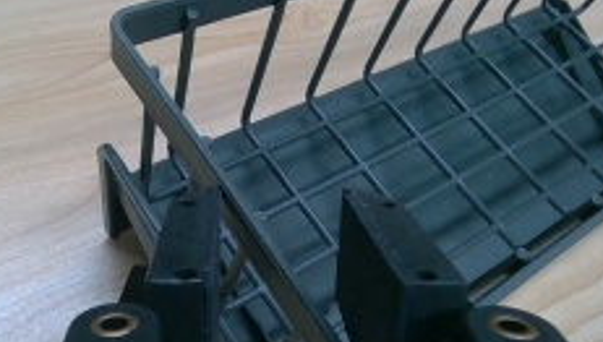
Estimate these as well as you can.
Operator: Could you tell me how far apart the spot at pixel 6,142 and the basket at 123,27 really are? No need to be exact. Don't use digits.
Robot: eleven centimetres
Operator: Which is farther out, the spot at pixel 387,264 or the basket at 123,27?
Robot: the basket at 123,27
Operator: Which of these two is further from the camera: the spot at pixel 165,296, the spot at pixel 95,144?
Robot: the spot at pixel 95,144
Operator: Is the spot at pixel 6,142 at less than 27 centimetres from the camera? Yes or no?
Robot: yes
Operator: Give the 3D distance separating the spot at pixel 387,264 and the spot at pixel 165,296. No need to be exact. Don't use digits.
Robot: three centimetres
